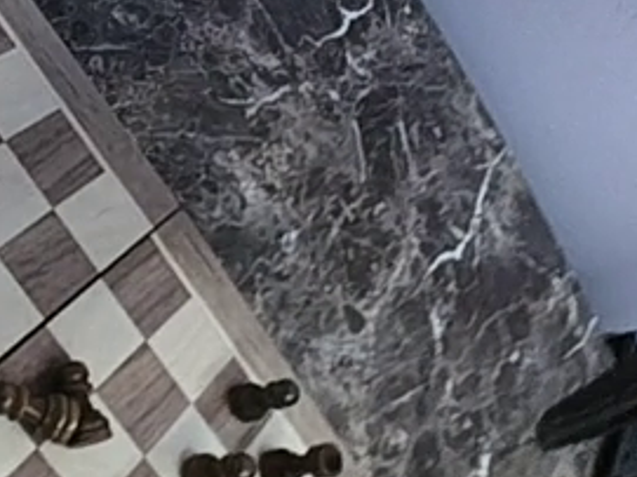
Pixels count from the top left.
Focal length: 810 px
dist the spot at 419,172 to the spot at 365,203 (mm) = 75
more distant: the spot at 1,381 or the spot at 419,172 = spot at 419,172
farther from lens, the spot at 471,377 or the spot at 602,90 = spot at 602,90
the spot at 365,203 distance to camera (mm) = 466
